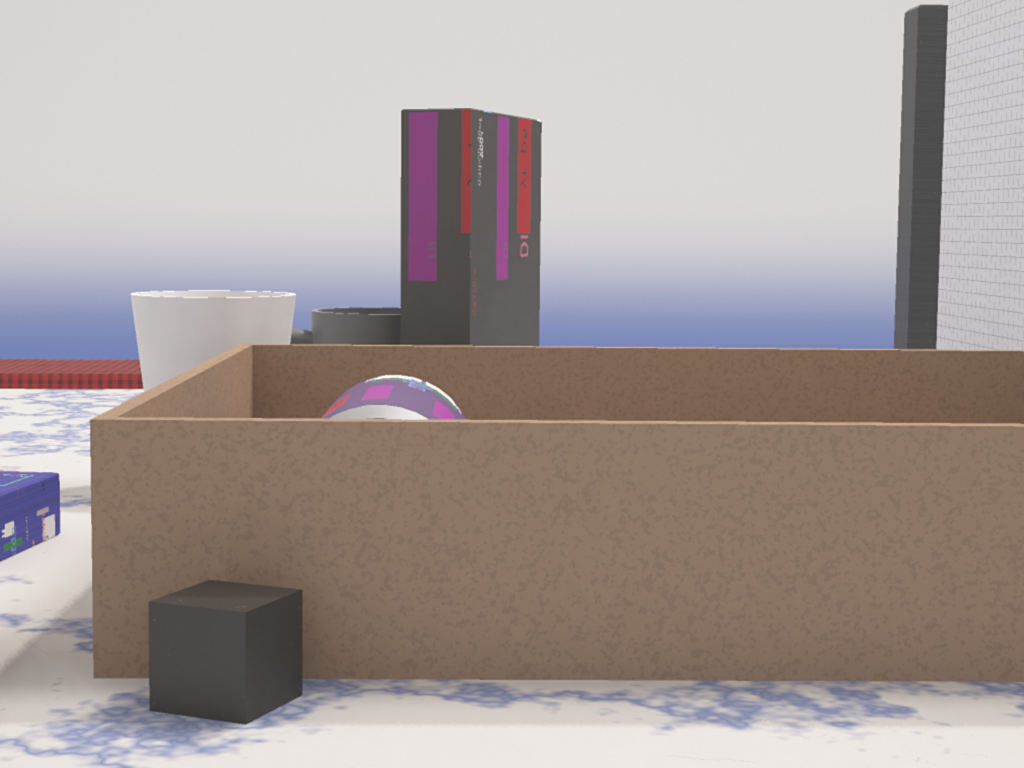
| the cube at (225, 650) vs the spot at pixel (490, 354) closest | The cube at (225, 650) |
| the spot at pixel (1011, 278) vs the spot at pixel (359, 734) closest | The spot at pixel (359, 734) |
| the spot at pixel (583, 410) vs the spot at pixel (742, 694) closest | The spot at pixel (742, 694) |
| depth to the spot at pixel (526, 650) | 478 mm |
